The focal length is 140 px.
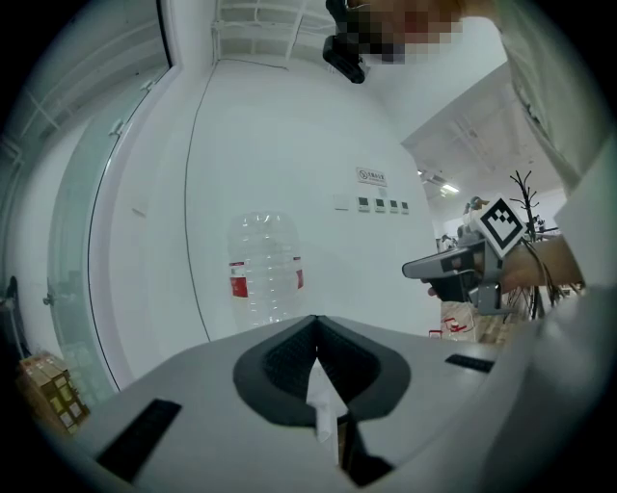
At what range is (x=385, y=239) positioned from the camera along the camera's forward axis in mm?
865

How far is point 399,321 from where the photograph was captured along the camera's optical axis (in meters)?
0.837

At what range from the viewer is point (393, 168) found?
100.2cm

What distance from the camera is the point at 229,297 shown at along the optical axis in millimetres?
565

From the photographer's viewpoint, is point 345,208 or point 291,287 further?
point 345,208

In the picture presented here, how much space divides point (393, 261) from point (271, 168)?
0.919 metres

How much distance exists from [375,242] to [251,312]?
2.482 feet

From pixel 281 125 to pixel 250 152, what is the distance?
1.000 feet

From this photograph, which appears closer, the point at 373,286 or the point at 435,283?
the point at 435,283

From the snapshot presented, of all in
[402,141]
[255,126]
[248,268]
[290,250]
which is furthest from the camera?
[402,141]

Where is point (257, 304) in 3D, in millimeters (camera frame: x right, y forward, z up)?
(-153, 399, -173)

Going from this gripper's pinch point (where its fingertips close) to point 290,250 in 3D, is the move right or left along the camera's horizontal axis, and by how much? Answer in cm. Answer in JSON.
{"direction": "left", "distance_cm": 6.8}

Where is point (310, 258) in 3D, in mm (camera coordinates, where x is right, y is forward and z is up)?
(6, 705, -60)

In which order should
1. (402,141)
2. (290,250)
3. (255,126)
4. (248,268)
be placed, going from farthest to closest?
(402,141) > (255,126) > (290,250) > (248,268)

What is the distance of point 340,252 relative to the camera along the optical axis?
2.487ft

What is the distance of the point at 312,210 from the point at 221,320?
0.681 metres

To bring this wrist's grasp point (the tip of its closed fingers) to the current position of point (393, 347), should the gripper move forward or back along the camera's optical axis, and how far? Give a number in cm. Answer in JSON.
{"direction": "back", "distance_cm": 5.5}

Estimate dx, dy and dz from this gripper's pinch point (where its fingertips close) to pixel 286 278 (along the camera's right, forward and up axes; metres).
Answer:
(-0.077, 0.317, -0.045)

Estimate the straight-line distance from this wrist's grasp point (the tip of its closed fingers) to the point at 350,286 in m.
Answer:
0.696

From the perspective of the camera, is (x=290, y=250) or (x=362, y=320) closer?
(x=290, y=250)

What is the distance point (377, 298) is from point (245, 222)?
808 mm

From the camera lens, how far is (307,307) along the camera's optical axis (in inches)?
26.46

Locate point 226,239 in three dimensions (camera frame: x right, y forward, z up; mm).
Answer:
(-371, 594, 31)

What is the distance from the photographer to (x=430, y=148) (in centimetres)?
260.7

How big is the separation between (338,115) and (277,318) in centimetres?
141.4

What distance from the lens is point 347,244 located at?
2.549 ft

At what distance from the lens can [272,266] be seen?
0.416 m
